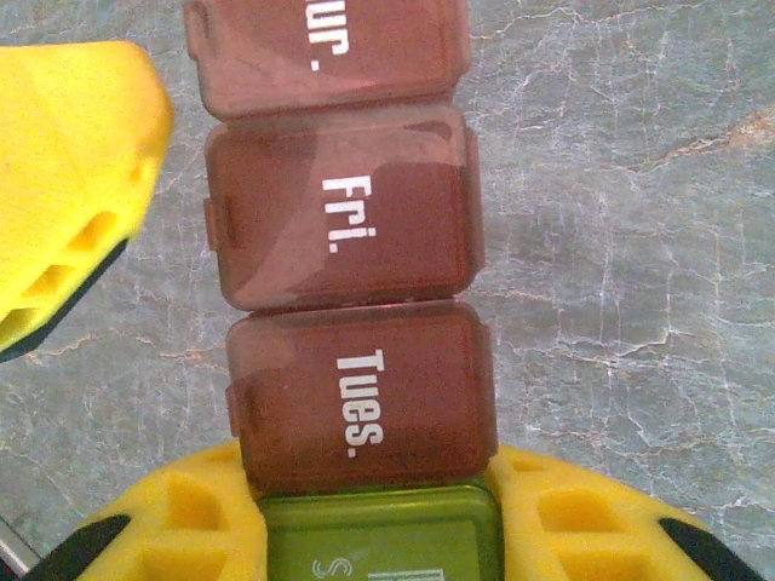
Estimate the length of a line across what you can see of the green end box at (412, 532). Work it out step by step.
Physical size ~ 3.0 cm
Edge pixels: (269, 532), (501, 532)
Apparent size = 501 - 269 = 232 px
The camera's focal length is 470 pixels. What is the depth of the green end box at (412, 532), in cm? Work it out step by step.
Depth = focal length * physical size / apparent size = 470 * 3.0 / 232 = 6.1 cm
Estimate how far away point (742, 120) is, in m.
0.159
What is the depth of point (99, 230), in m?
0.092
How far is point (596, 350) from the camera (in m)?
0.177
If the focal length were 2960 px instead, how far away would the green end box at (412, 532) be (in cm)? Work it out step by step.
Depth = focal length * physical size / apparent size = 2960 * 3.0 / 232 = 38.3 cm
